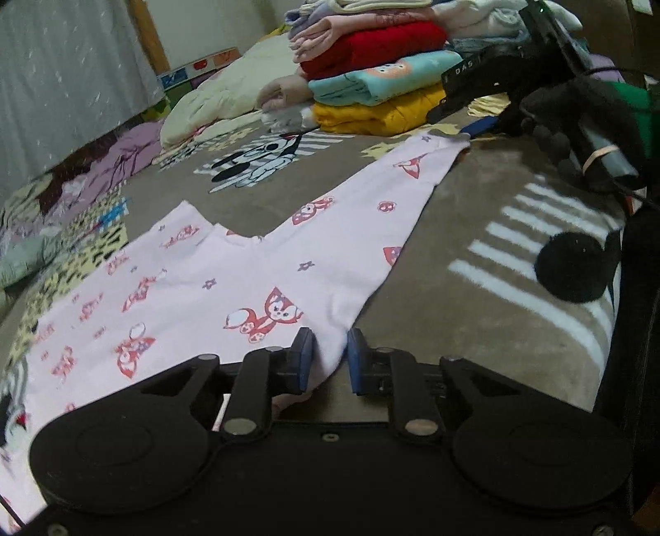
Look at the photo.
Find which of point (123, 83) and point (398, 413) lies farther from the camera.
point (123, 83)
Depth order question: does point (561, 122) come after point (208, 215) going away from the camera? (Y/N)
N
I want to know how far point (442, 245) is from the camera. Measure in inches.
about 7.5 inches
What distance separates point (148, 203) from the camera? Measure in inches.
about 20.5 inches
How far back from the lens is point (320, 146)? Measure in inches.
about 16.9 inches
